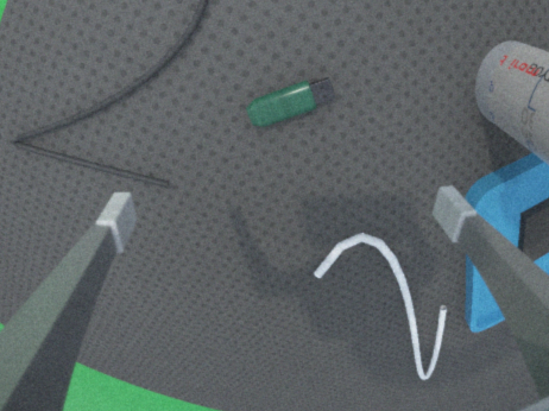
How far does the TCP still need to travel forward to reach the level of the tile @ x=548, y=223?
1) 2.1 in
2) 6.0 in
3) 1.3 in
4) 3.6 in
4) 3.6 in
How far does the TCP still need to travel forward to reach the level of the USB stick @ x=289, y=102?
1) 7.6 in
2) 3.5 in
2) 3.5 in
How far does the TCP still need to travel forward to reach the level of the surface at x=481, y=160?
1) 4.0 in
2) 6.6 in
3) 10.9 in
1) 4.0 in
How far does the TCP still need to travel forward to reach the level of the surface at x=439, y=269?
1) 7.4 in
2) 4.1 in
2) 4.1 in
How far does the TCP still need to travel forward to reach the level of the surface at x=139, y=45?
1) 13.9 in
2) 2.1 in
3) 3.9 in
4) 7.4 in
3) 3.9 in
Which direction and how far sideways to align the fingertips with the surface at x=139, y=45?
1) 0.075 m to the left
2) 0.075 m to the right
1) 0.075 m to the left
